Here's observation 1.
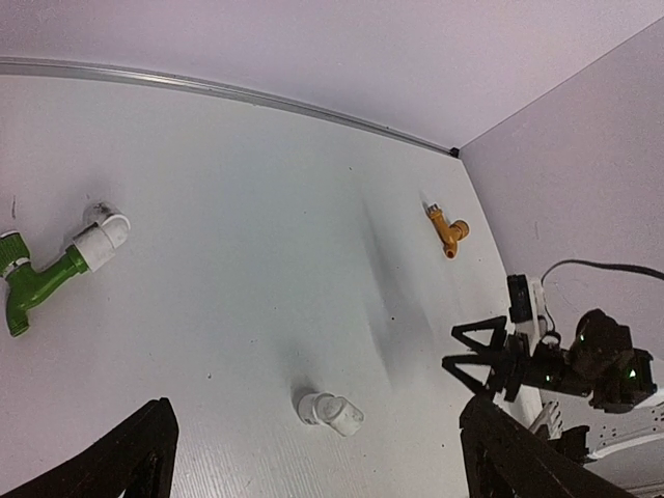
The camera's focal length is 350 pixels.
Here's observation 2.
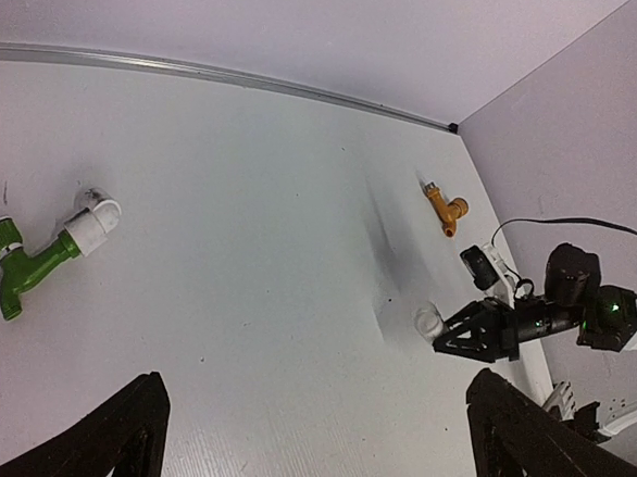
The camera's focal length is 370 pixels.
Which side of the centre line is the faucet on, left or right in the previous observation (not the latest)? left
